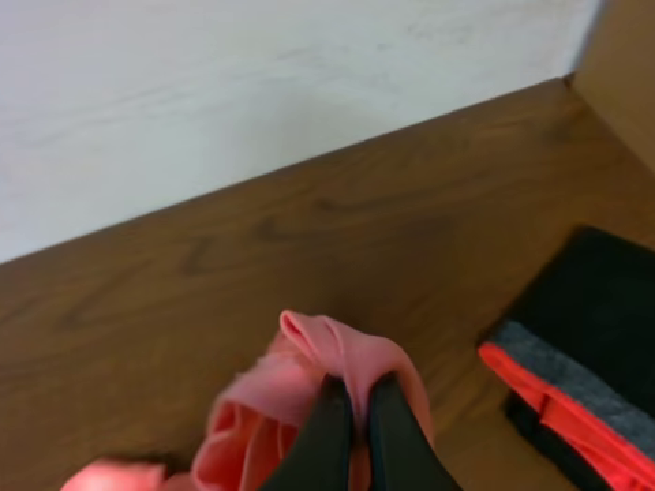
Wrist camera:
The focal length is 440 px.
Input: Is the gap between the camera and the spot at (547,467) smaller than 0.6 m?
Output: Yes.
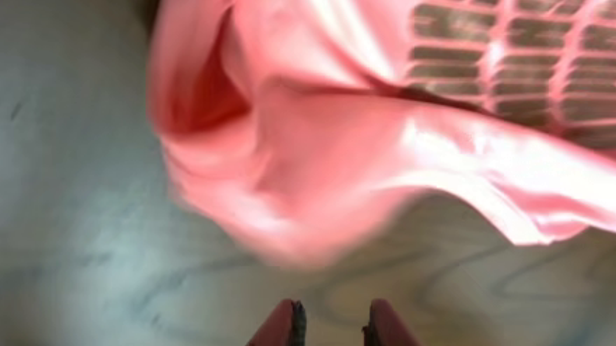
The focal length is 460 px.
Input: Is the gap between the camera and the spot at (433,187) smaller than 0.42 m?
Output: Yes.
